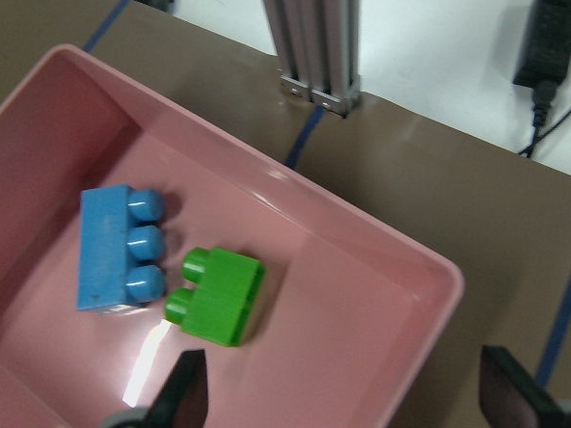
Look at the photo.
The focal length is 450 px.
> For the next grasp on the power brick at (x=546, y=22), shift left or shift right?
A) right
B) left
A
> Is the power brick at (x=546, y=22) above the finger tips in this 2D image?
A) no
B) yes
B
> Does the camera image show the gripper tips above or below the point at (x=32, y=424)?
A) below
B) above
B
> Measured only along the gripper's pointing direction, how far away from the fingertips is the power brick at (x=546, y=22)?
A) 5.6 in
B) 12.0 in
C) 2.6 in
B
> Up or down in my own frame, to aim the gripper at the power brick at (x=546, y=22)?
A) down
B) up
B
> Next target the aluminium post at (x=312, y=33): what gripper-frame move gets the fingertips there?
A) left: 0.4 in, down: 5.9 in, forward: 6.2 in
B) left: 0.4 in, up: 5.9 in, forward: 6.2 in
B
